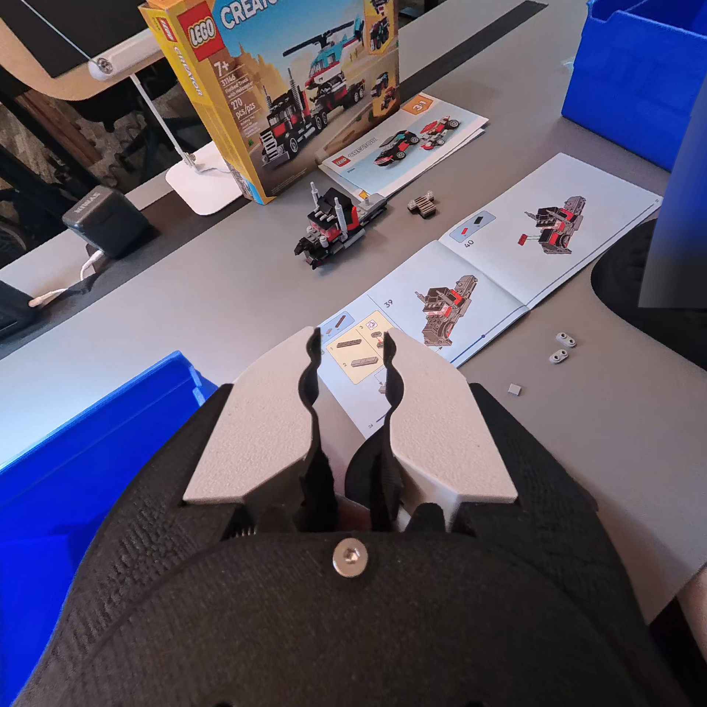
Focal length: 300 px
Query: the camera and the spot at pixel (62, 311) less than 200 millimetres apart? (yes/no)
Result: no
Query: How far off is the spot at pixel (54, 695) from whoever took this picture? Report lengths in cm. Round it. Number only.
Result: 4
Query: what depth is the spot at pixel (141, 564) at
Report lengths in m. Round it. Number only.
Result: 0.05
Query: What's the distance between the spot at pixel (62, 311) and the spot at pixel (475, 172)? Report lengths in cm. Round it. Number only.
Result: 57
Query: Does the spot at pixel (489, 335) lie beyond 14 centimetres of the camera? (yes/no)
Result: yes
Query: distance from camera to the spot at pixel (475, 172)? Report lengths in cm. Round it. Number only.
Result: 37
